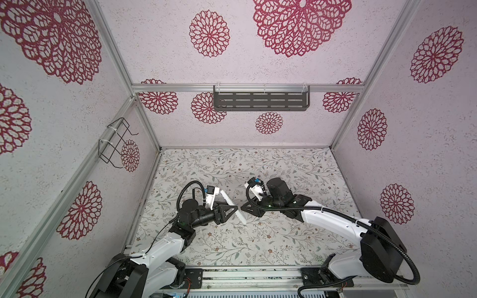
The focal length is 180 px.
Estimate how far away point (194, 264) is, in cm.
79.4
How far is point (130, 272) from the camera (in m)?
0.455
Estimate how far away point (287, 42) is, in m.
0.808
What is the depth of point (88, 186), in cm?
70.0
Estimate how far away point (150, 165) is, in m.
1.209
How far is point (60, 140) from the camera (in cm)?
58.8
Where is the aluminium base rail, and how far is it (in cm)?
(198, 279), 74.4 cm
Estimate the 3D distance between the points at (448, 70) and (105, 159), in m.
1.234
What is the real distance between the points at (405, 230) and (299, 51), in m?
0.881
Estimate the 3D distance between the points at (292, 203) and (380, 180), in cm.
56.5
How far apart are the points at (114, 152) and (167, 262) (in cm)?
49.1
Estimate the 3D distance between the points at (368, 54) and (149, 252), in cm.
117.2
